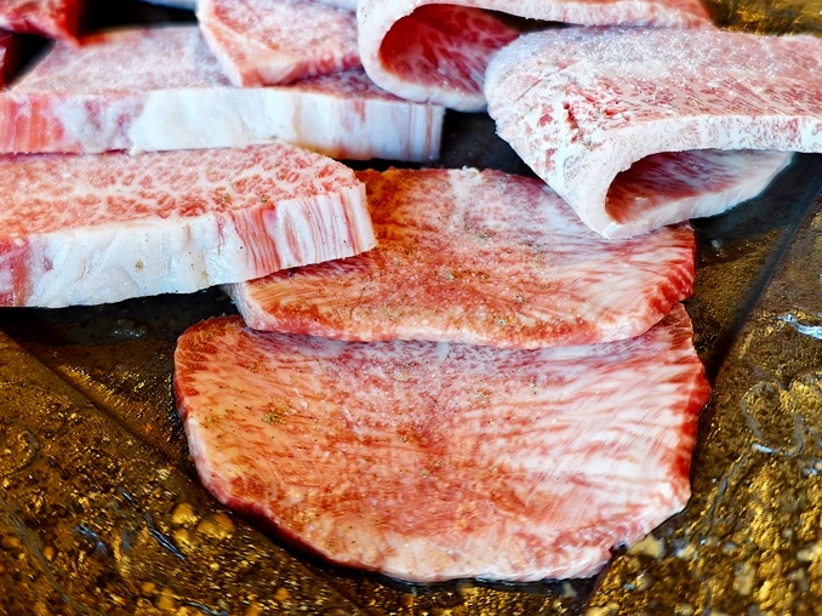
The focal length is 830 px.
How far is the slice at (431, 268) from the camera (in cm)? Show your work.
Edges: (227, 286), (677, 304)
Real size: about 9.7 cm
Size in the image = sqrt((677 - 227)^2 + (304 - 286)^2) = 450 px
Distance = focal length * real size / size in the image = 830 * 9.7 / 450 = 17.9 cm
